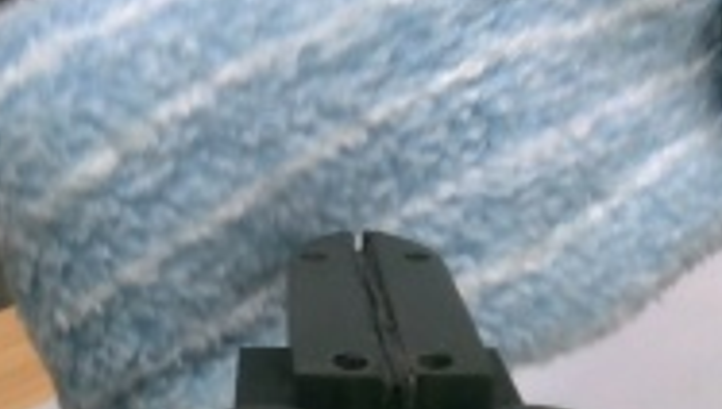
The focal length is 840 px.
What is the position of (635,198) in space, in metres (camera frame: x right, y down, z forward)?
(0.044, -0.001, 0.143)

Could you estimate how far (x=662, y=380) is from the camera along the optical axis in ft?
1.426

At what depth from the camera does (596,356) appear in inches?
17.51

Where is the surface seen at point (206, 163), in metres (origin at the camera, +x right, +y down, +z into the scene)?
(-0.017, -0.004, 0.092)

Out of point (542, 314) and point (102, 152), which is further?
point (542, 314)

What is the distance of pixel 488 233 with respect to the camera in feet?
0.388

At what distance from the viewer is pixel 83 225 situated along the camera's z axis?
8.5cm

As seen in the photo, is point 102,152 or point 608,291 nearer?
point 102,152

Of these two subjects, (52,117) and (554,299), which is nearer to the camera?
(52,117)

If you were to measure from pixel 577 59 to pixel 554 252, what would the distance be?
0.111 ft

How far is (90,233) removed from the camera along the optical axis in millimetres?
85

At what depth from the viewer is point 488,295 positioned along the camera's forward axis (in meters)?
0.116

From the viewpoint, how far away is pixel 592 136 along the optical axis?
136 millimetres

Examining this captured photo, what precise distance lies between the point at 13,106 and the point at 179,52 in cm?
1.9

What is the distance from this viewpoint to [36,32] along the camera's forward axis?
0.294 ft

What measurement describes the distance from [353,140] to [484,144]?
0.025 meters

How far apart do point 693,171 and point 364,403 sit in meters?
0.098

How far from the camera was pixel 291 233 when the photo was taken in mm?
99

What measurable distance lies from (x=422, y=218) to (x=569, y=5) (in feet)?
0.165

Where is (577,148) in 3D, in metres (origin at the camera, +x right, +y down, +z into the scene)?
(0.032, -0.008, 0.133)

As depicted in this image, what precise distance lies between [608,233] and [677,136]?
3.1 centimetres
